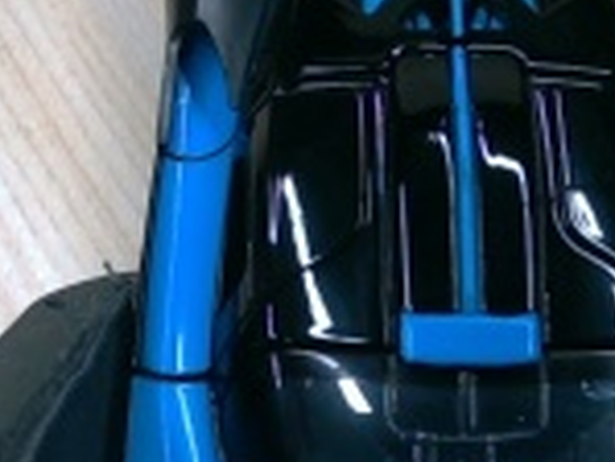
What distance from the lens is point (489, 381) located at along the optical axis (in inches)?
2.81

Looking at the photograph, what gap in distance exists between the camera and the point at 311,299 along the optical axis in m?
0.076

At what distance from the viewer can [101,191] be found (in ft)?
0.400

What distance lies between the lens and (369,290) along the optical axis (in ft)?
0.245

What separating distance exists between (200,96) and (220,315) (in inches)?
0.82

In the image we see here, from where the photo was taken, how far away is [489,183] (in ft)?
0.249

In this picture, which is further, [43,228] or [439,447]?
[43,228]

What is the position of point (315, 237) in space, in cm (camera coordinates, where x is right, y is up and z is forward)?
(0.1, -0.1, 7.7)

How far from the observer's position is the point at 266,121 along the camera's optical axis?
0.081 m

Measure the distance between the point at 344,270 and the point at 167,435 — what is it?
0.067ft

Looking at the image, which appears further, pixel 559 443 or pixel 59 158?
pixel 59 158

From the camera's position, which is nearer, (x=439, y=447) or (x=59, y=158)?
(x=439, y=447)

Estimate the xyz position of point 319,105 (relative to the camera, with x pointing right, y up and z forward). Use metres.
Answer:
(0.001, 0.011, 0.080)

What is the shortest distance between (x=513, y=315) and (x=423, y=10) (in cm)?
2.9

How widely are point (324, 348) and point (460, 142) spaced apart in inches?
0.83

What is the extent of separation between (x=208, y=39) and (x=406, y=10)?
0.019 meters

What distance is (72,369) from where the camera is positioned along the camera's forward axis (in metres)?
0.074

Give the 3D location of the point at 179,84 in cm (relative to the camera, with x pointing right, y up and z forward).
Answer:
(-1.2, 1.4, 8.5)

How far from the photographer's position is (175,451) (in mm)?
75

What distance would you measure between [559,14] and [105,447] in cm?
5.6

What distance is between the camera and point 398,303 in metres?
0.074
